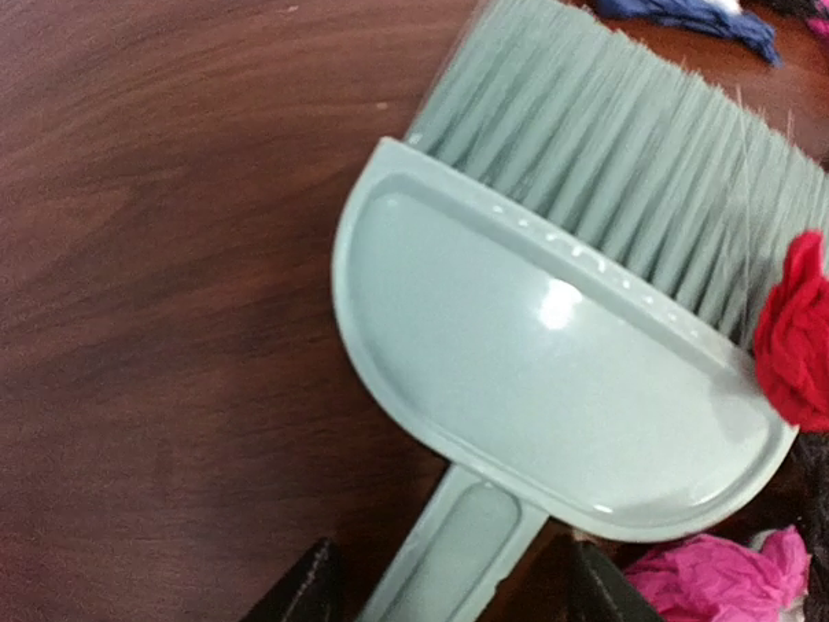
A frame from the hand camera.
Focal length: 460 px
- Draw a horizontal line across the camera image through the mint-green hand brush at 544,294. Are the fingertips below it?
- Yes.
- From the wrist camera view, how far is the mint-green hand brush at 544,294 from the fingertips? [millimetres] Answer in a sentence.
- From the end effector fingertips to the mint-green hand brush at 544,294 it is 62 millimeters.
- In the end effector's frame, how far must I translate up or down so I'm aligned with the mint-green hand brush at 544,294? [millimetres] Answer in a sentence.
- The up/down offset of the mint-green hand brush at 544,294 from the tool axis, in the gripper frame, is 53 millimeters up.
